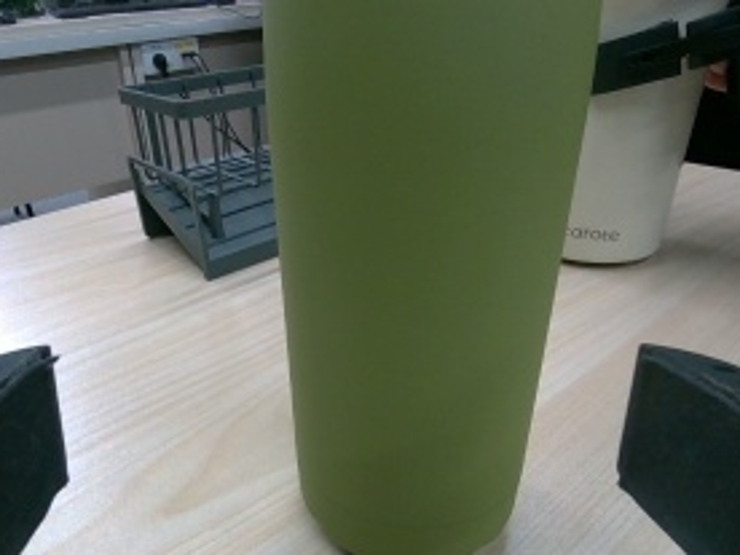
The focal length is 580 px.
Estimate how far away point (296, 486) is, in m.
0.207
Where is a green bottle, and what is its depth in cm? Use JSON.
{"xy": [427, 92], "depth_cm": 10.3}
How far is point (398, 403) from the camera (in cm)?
13.9
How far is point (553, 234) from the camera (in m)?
0.126
